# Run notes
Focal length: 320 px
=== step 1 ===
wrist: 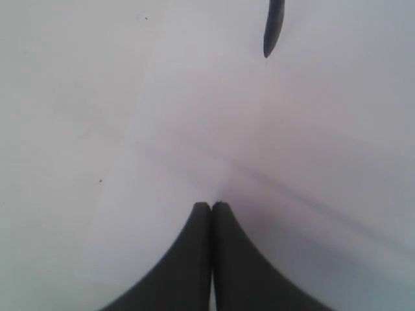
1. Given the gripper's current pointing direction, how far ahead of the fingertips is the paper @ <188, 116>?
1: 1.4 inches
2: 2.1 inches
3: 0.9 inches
2: 2.1 inches
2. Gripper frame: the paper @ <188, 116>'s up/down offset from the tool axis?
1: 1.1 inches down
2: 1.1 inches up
2: 1.1 inches up
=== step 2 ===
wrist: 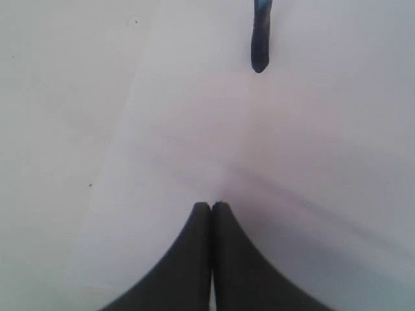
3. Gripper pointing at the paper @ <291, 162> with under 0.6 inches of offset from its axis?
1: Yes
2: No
2: No
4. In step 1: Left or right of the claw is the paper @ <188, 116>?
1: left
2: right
1: left
